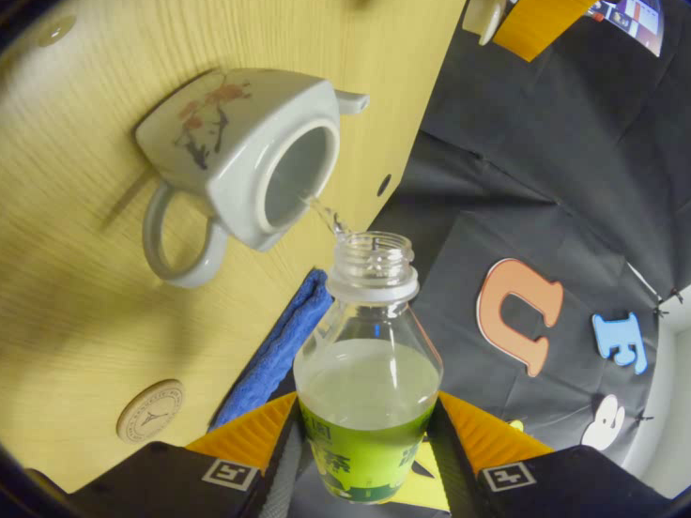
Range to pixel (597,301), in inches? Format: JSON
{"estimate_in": 31.5}
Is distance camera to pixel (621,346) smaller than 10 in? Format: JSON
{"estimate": false}
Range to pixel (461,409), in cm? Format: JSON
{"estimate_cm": 10.5}
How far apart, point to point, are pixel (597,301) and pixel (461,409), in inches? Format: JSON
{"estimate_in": 44.2}
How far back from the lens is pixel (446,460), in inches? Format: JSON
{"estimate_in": 3.3}
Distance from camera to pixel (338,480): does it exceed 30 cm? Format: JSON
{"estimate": false}
